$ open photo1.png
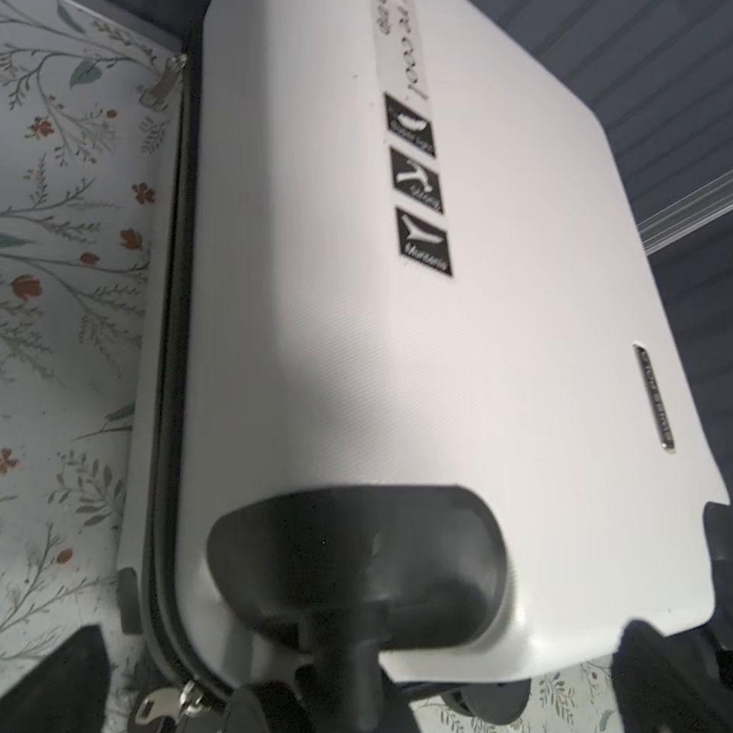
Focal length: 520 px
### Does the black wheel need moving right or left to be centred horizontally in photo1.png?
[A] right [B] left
B

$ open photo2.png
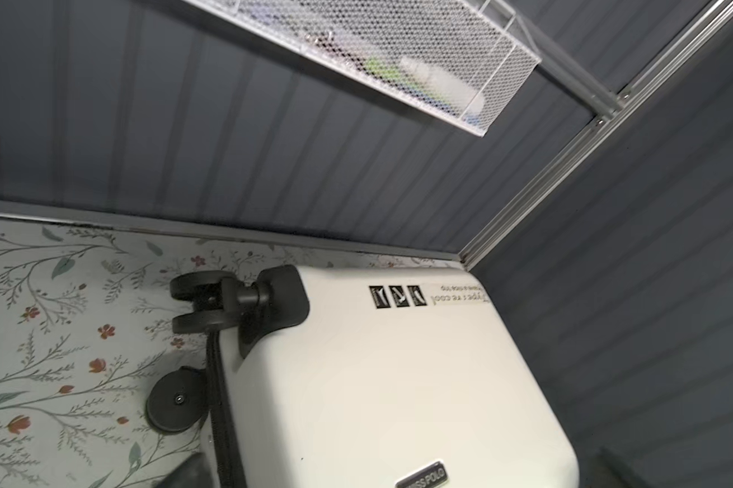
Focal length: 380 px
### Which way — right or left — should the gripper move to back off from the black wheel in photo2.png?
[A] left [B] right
B

